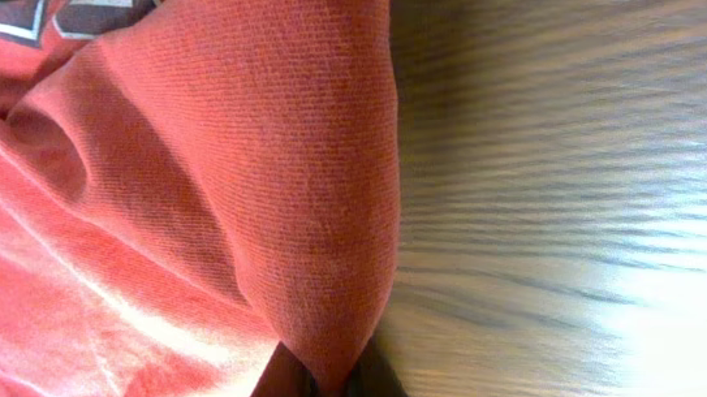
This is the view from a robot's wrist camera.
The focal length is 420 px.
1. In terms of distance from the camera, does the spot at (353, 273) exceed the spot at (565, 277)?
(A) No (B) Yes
(A) No
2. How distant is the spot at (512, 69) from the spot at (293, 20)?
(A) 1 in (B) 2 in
(B) 2 in
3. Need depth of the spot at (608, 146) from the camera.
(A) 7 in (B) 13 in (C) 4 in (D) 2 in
(C) 4 in
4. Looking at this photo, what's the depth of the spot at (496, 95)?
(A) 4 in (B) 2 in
(A) 4 in
